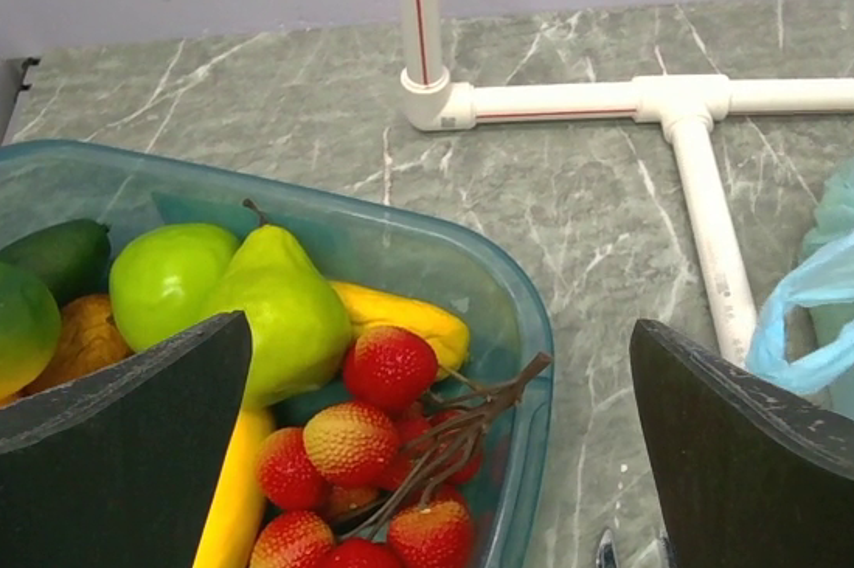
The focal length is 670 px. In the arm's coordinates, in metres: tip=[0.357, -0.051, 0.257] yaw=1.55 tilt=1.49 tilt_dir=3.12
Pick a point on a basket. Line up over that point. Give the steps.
Basket: pixel (516, 318)
Where the gripper would land: (450, 517)
Offset right in the image: about 0.031 m
Offset up in the image: about 0.090 m
Image right, in the arm's axes = (cos(yaw), sin(yaw)) = (cos(1.55), sin(1.55)) = (0.021, 1.000)
Image up, in the arm's axes = (-sin(yaw), cos(yaw)) = (-1.000, 0.021)
Move = offset right * image right + offset up * image up = 0.031 * (0.021, 1.000) + 0.090 * (-1.000, 0.021) = (-0.089, 0.033) m
Goal = tip + move = (0.357, -0.051) + (-0.089, 0.033) = (0.268, -0.018) m
Length of the move = sqrt((-0.089)^2 + 0.033^2) = 0.095 m
Already lined up (within 0.02 m)? 0.095 >= 0.02, so no
